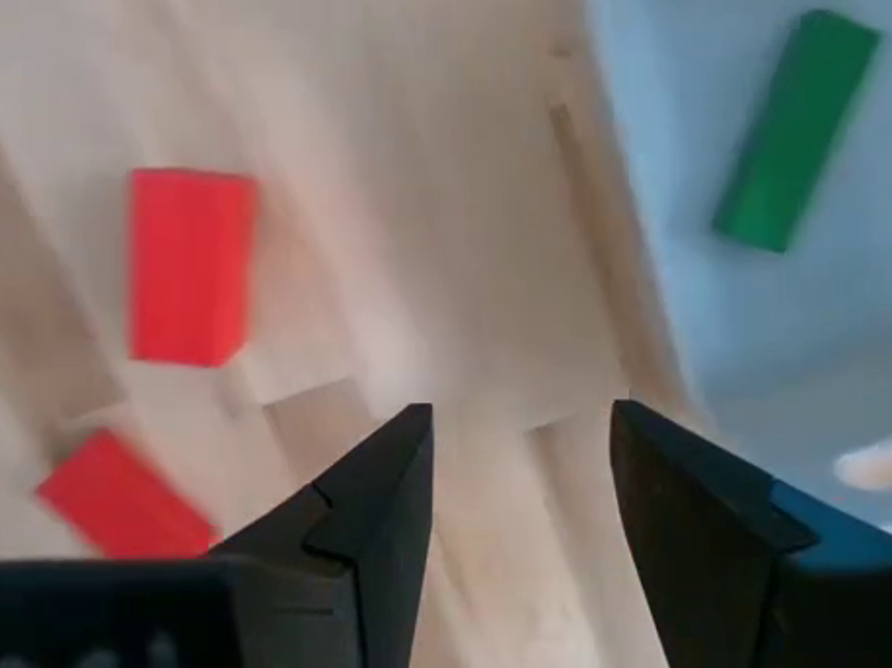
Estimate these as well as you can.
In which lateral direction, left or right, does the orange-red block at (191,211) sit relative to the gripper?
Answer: left
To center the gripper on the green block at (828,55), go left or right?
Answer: right
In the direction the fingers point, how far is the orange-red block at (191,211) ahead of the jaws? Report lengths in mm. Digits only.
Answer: 94
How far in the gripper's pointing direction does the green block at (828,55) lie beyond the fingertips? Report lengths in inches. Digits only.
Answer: 4.9
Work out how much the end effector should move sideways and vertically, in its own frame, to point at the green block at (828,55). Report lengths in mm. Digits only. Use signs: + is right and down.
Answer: (105, -64)
